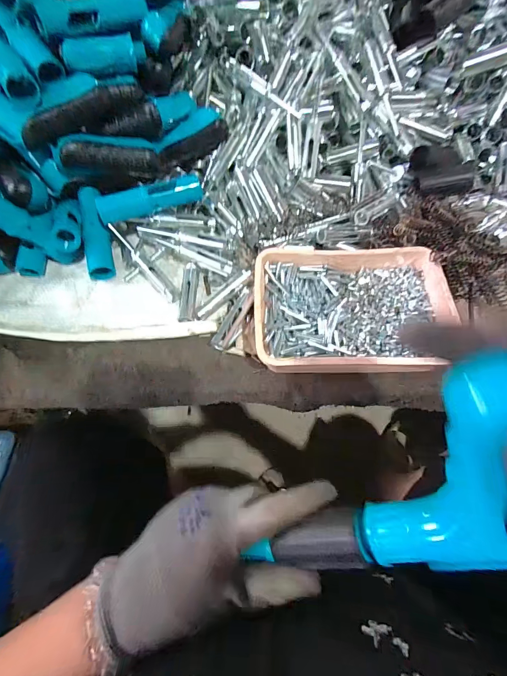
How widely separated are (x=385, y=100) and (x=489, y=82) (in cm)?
16.2

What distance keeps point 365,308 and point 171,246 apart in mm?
238

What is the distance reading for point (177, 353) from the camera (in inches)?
14.10

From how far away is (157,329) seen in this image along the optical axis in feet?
1.210

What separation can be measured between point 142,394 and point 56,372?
9.1 centimetres

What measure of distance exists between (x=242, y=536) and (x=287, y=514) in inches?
1.28

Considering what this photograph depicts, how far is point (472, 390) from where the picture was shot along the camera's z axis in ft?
0.505

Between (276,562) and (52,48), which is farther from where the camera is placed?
(52,48)

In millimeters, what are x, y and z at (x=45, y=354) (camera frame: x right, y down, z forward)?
(-215, 17, 346)

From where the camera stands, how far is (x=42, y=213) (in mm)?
381

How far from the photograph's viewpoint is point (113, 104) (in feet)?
1.239

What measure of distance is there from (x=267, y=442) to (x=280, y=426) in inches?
2.16

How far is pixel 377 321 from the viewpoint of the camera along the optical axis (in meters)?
0.362

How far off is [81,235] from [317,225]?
27.8cm

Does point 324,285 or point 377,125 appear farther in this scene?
point 377,125

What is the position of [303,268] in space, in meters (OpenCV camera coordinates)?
(0.056, -0.078, 0.377)

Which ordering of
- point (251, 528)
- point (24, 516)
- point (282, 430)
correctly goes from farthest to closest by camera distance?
point (282, 430) → point (24, 516) → point (251, 528)

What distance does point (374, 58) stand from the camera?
1.445 ft

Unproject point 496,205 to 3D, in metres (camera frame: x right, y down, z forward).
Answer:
(0.327, -0.179, 0.451)

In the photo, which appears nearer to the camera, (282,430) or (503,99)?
(503,99)

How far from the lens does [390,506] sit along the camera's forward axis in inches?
7.71

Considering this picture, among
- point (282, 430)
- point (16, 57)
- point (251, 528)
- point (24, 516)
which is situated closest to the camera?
point (251, 528)

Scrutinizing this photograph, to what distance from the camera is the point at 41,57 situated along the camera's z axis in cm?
34.1
